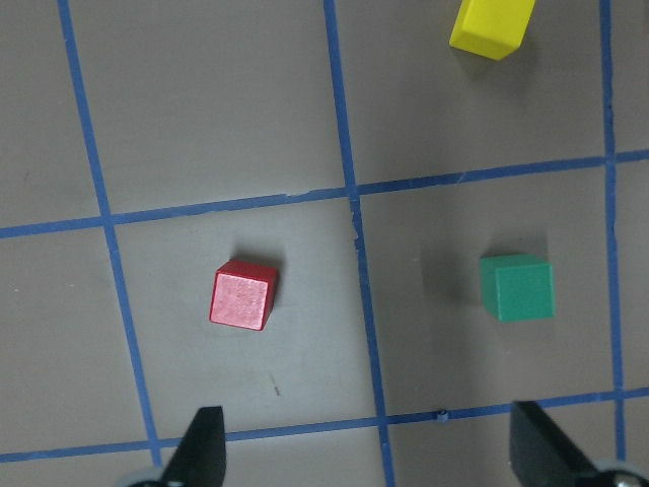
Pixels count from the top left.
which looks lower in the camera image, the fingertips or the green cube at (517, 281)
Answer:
the fingertips
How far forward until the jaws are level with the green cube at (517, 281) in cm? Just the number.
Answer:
24.0
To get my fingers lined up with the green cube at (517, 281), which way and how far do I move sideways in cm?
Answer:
14.7 right
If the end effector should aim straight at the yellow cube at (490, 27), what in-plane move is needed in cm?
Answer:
11.1 right, then 20.0 up
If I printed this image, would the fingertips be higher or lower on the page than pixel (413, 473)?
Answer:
higher
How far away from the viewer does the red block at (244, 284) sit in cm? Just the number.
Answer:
40.2
